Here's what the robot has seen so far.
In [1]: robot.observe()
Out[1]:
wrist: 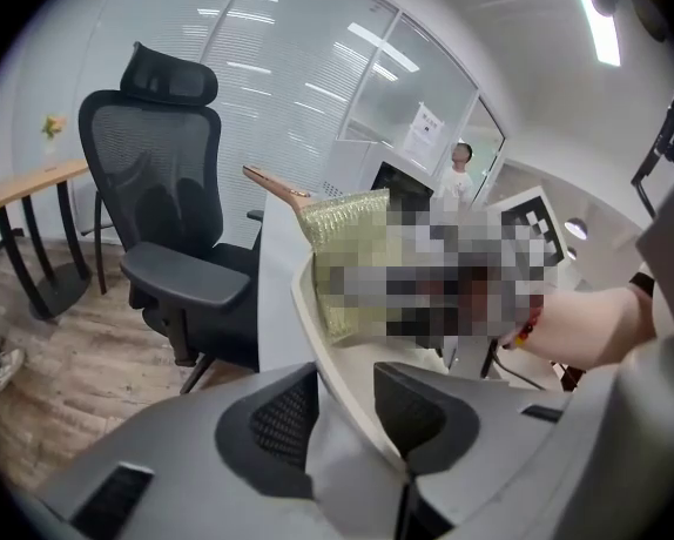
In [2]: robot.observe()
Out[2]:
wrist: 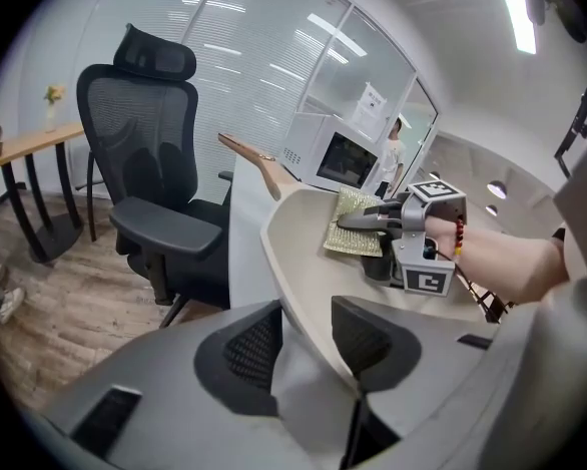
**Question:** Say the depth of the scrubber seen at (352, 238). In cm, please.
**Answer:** 22.0 cm

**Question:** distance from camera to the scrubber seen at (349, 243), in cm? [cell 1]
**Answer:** 14.1 cm

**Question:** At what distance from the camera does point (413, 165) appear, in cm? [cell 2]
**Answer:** 193.6 cm

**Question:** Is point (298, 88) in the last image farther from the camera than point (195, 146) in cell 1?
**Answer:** yes

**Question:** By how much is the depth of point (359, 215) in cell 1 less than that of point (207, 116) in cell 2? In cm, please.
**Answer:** 76.9 cm

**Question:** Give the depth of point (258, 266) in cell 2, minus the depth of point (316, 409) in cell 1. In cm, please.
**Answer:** 9.5 cm

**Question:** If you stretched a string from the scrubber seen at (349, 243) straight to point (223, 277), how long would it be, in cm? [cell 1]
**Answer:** 20.0 cm

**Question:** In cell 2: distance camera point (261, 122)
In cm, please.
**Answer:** 108.7 cm

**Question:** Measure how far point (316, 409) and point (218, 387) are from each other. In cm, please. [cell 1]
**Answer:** 6.3 cm

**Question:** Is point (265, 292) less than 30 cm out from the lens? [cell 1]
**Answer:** yes

